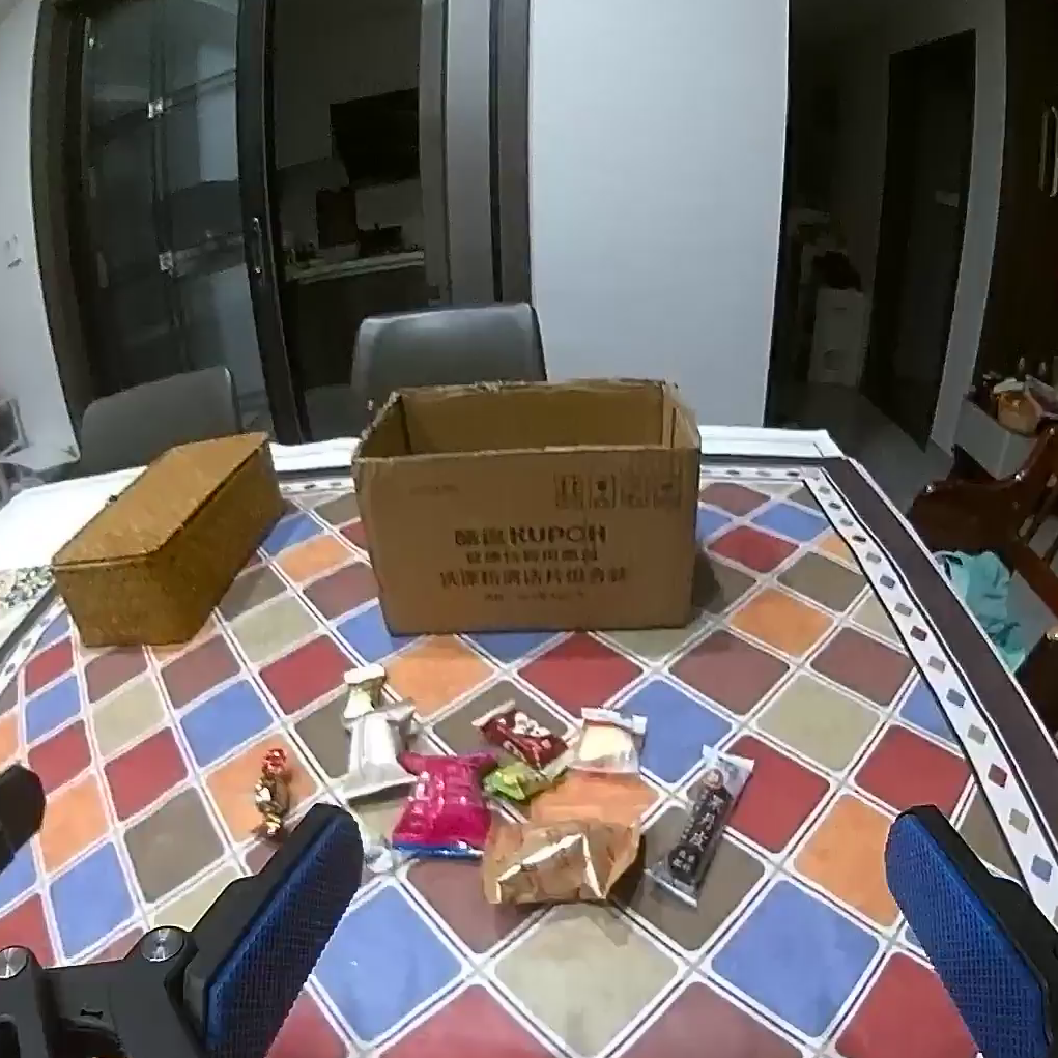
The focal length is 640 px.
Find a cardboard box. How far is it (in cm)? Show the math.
Position in the image: (519, 506)
Edge pixels: (361, 511), (696, 502)
Apparent size = √((696 − 361)² + (511 − 502)²) = 335 px
Actual size ≈ 22.7 cm
Distance from the camera = focal length × actual size ÷ apparent size = 640 × 22.7 ÷ 335 = 43.4 cm
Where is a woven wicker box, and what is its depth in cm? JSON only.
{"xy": [150, 566], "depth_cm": 42.0}
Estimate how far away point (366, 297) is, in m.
3.085
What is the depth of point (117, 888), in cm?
27.7
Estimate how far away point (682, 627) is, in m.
0.492
